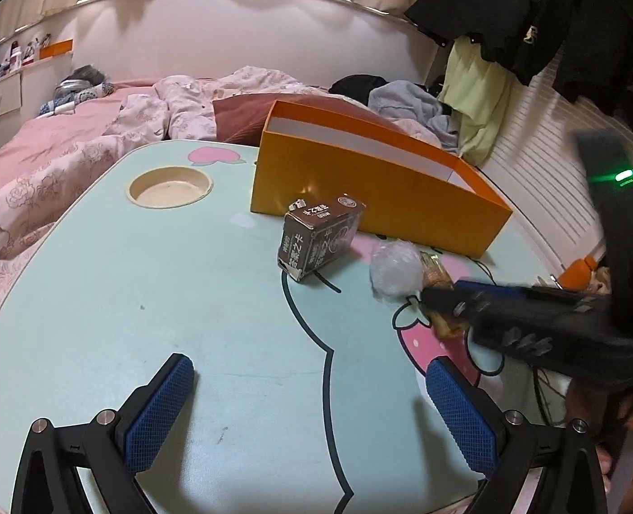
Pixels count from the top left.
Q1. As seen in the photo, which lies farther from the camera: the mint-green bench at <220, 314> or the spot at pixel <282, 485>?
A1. The mint-green bench at <220, 314>.

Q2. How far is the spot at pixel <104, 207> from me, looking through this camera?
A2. Roughly 17.1 cm.

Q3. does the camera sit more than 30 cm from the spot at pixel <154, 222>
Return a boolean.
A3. False

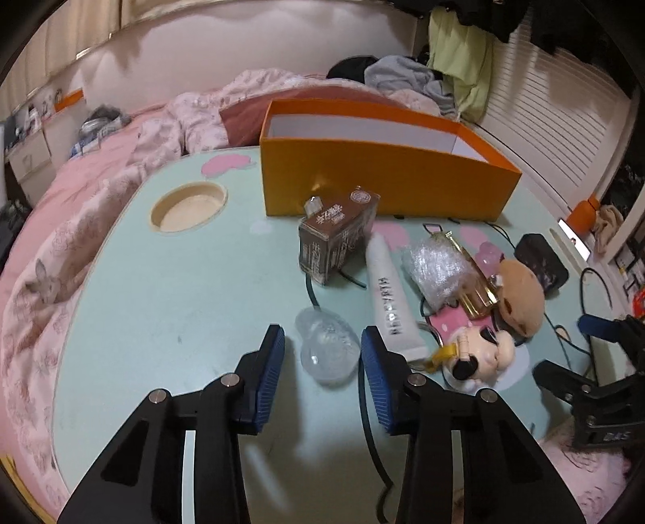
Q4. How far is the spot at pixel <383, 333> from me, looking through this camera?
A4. Roughly 12.1 cm.

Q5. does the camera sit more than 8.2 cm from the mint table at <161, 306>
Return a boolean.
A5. True

